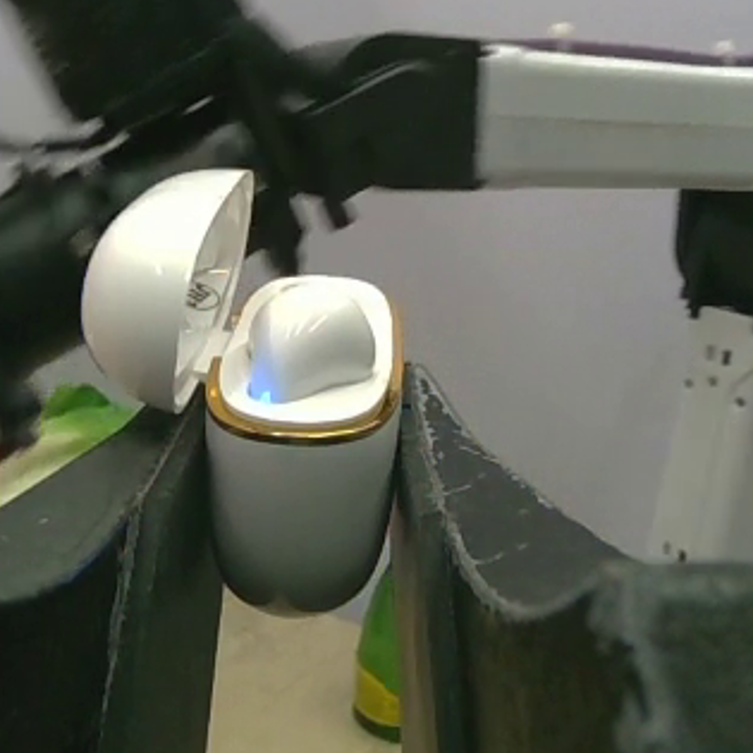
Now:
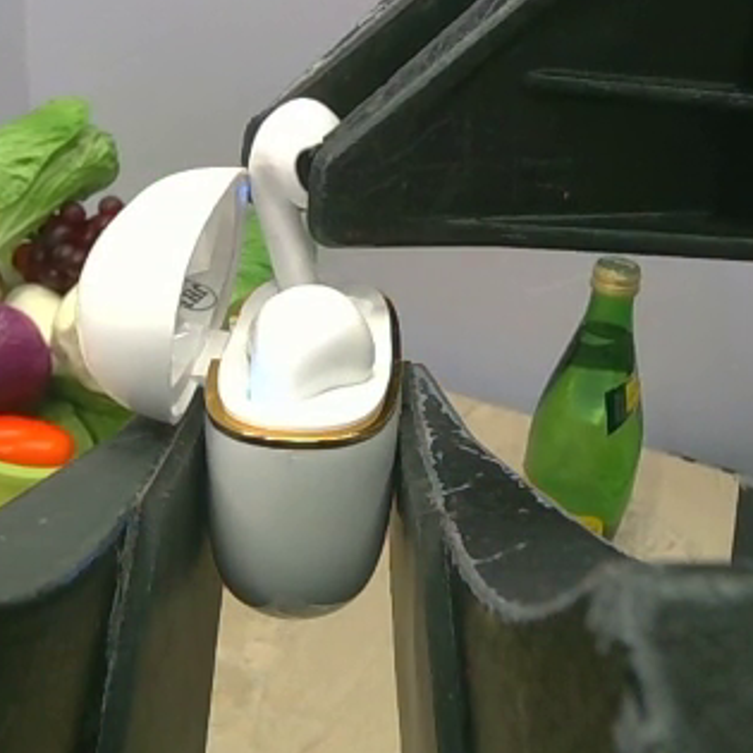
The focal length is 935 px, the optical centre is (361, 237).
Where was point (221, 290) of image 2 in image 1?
moved
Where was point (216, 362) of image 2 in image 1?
moved
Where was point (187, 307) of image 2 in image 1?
moved
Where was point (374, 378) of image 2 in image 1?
moved
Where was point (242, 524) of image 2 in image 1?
moved
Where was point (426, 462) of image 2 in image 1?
on the gripper
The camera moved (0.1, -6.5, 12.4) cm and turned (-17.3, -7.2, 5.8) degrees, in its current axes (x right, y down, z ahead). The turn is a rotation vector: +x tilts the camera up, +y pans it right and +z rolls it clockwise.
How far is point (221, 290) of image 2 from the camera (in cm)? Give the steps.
Same point in image 1: it moved, so can't triangulate
Depth by eye ~ 12.6 cm
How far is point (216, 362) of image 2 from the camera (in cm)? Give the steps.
Same point in image 1: it moved, so can't triangulate
Depth by eye ~ 11.1 cm
